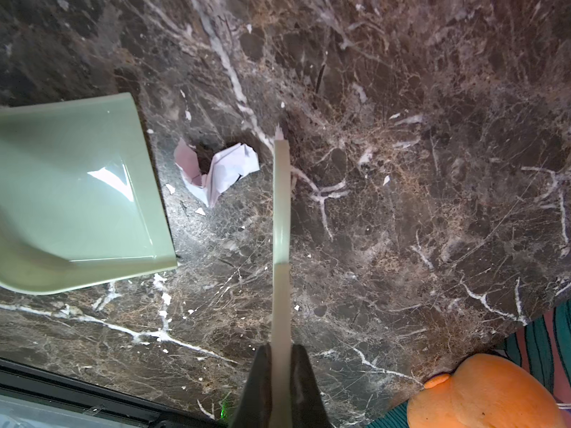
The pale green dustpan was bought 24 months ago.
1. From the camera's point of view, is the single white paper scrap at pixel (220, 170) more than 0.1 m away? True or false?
true
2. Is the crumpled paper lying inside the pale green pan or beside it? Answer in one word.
Beside
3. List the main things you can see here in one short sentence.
There is a pale green dustpan, a crumpled piece of paper, a long pale green strip held by a gripper, a round orange object and some green striped material on a brown marbled surface.
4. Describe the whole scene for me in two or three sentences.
The camera looks down on a brown marbled surface with white veins and small pale specks scattered over it. A pale green dustpan sits on the left with a crumpled piece of paper near its edge, and a long pale green strip reaches up the middle from a dark gripper. A smooth orange object and some green striped material show in the bottom right corner.
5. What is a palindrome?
A palindrome is a word or phrase that reads the same forwards and backwards.
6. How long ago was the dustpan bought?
24 months ago
